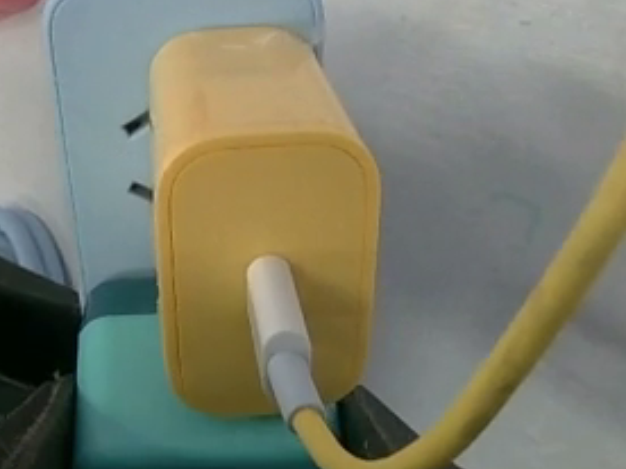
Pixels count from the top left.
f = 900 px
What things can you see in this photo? yellow charger, cable, pale blue power strip, teal block, dark gripper parts
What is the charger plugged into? the pale blue power strip
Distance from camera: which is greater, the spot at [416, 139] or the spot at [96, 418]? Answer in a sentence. Of the pair the spot at [416, 139] and the spot at [96, 418], the one farther out is the spot at [416, 139].
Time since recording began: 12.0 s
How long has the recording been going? 12.0 s
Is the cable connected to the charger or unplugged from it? connected
